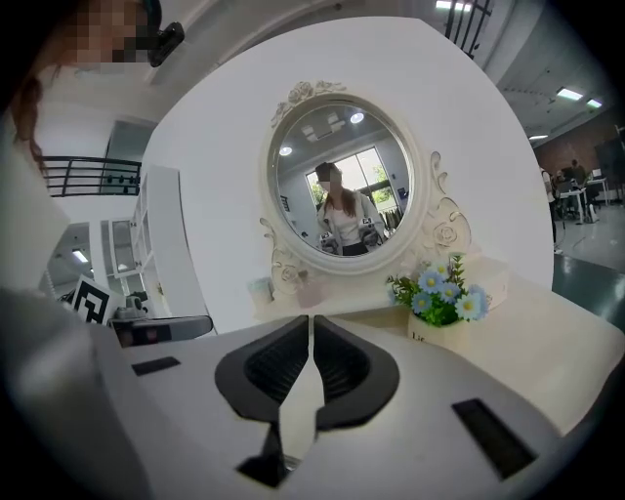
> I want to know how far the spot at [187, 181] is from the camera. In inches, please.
Roughly 31.1 in.
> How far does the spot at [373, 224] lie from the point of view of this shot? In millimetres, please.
Looks like 422 mm.
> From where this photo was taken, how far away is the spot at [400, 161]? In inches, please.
Maybe 14.5 in.
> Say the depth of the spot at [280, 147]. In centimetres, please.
Maybe 49.1 cm.
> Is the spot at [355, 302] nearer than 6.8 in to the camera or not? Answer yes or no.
no
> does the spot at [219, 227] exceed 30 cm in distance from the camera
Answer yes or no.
yes
